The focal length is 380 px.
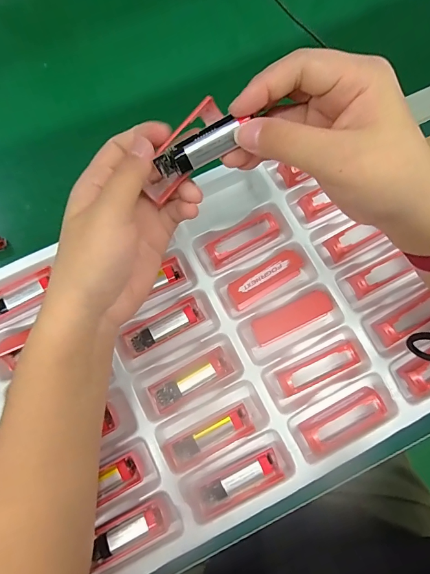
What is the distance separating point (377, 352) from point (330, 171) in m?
0.22

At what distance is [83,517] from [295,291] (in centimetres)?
26.4

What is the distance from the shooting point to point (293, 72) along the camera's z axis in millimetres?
211

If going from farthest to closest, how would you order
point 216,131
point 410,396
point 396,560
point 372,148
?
1. point 410,396
2. point 396,560
3. point 216,131
4. point 372,148

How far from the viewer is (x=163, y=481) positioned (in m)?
0.33

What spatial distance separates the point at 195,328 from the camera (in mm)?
380

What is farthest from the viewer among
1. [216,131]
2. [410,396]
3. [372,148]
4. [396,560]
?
[410,396]

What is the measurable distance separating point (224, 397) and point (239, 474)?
0.228ft

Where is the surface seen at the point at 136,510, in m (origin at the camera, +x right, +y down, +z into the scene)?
(-0.070, 0.200, 0.338)

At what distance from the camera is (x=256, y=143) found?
22.7 centimetres

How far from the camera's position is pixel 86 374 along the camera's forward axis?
0.848 feet

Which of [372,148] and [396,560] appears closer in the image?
[372,148]

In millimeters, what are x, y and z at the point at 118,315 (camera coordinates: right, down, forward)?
(-67, 19, 261)

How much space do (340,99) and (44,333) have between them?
0.23 m

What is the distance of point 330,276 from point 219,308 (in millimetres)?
116

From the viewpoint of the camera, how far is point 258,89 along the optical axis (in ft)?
0.71

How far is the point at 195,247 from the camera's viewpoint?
39.7 centimetres

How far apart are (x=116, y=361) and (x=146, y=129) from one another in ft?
0.69

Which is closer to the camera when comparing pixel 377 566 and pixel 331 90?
pixel 331 90

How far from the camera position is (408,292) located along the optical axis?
0.36 meters

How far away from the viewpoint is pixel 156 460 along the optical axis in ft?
1.11

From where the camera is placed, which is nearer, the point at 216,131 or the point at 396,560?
the point at 216,131

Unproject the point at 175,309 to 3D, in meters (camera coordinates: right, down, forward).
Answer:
(-0.039, 0.022, 0.378)
